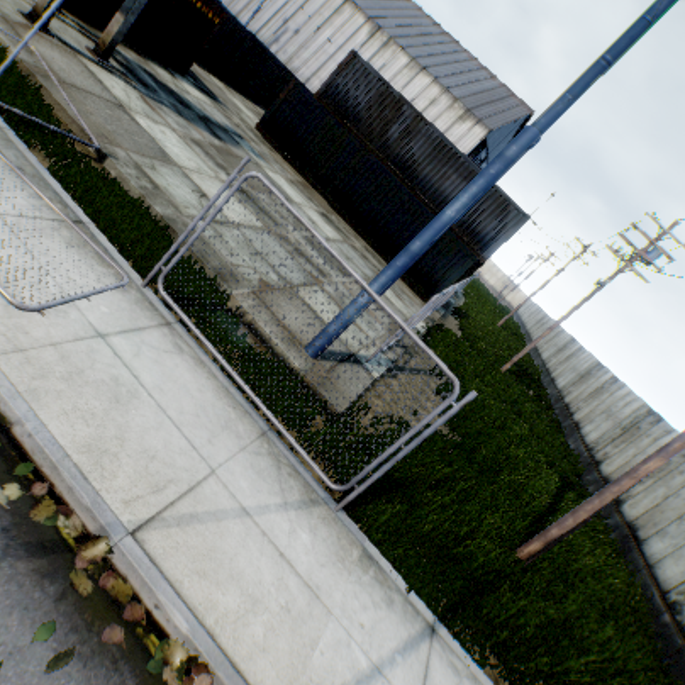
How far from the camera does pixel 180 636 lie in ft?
13.1

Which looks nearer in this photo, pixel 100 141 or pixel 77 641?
pixel 77 641

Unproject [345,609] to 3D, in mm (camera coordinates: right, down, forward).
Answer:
(3, 2630, 5490)

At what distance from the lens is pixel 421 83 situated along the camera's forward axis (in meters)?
50.0

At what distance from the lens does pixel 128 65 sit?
15.8 m

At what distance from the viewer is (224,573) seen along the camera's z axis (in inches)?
182

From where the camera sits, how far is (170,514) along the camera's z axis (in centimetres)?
460

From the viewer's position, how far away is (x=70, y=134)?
28.4 feet

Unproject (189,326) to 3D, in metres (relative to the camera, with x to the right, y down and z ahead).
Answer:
(-1.99, -0.22, 6.84)

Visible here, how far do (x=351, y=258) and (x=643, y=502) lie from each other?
12.0m

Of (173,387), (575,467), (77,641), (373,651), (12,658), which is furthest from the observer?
(575,467)

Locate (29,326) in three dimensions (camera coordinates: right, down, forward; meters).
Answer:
(-2.94, -0.16, 4.88)

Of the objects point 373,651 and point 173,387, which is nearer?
point 373,651

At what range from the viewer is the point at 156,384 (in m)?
5.74

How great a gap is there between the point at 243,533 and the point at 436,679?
262 centimetres

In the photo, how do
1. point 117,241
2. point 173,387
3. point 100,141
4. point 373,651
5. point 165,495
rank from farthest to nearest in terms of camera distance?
point 100,141 → point 117,241 → point 173,387 → point 373,651 → point 165,495

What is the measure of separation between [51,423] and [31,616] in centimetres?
147

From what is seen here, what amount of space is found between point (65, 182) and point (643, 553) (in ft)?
53.4

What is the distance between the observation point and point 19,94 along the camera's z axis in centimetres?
875

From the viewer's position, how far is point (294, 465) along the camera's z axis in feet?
21.9

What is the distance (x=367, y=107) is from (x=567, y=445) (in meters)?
18.4

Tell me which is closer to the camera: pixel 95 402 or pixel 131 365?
pixel 95 402

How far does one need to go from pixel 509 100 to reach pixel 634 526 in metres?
50.9
